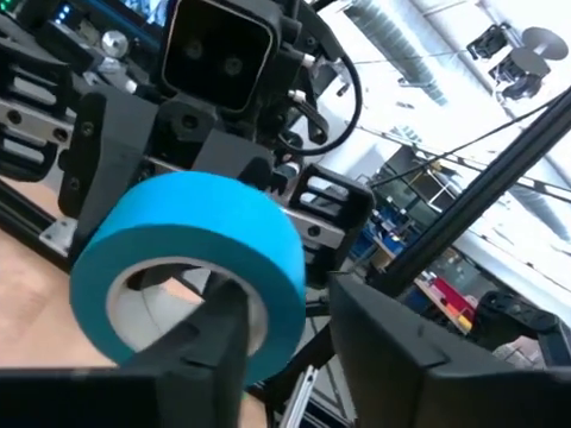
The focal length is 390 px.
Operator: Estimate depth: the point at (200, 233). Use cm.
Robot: 8.4
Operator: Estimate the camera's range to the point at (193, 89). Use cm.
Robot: 18.3
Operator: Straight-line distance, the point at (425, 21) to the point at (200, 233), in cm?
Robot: 453.9
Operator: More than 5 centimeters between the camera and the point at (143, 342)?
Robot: yep
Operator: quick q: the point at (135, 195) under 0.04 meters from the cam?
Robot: nope
